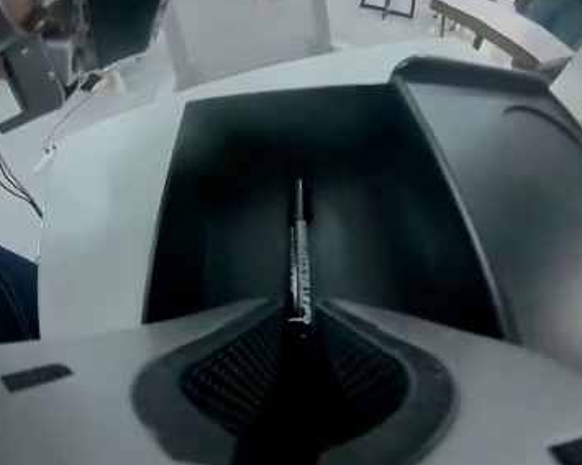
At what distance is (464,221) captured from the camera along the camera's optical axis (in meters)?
0.085

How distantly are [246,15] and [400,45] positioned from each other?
461mm

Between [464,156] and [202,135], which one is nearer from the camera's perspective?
[464,156]

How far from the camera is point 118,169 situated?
0.190 m

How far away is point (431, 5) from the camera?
2.446ft

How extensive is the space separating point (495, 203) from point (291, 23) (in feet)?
2.391

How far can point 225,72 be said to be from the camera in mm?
567

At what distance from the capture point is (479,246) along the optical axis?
80 mm

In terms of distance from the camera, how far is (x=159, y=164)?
0.625ft

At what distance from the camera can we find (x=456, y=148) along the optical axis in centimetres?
9.7

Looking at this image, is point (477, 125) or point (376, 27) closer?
point (477, 125)

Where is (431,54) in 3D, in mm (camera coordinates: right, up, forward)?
(206, 248, 262)

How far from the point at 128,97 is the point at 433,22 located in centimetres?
336.2

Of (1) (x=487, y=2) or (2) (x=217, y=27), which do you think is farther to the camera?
(1) (x=487, y=2)

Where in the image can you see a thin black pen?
[302, 248]

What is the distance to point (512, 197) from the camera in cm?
8.6

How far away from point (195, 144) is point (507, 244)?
0.169 metres

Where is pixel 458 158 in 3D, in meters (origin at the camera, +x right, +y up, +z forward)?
(0.077, 0.031, 0.095)
